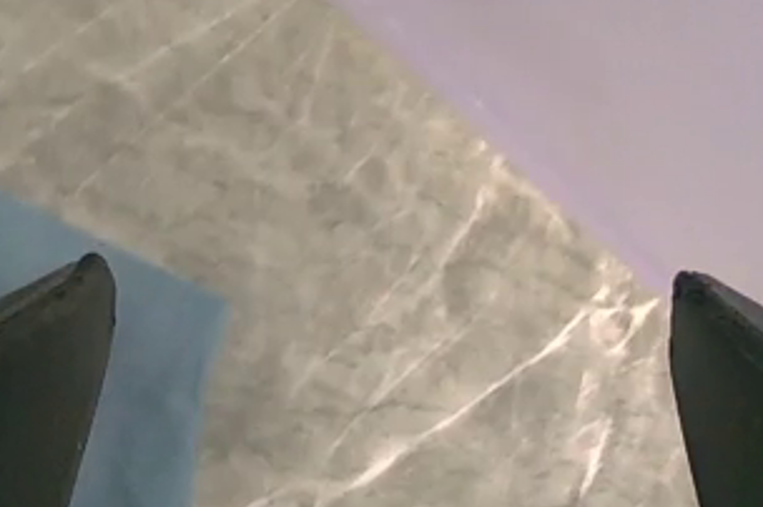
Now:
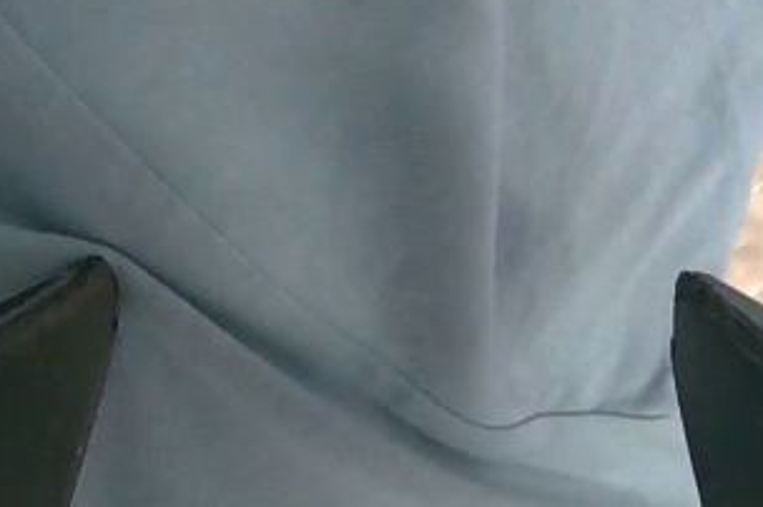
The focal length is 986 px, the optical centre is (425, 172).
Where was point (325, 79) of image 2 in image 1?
out of view
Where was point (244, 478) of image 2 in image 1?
out of view
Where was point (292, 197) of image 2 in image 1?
out of view
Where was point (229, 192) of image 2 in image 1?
out of view
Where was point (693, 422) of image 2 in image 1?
on the gripper
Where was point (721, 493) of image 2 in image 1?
on the gripper
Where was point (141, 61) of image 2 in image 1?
out of view
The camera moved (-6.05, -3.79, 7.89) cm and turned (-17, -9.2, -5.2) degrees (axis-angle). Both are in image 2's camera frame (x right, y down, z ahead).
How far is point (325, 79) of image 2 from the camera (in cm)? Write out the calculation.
In image 1: out of view, so can't triangulate
Depth by eye ≈ 16.6 cm
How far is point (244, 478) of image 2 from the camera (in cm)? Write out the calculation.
In image 1: out of view, so can't triangulate
Depth by eye ≈ 17.7 cm
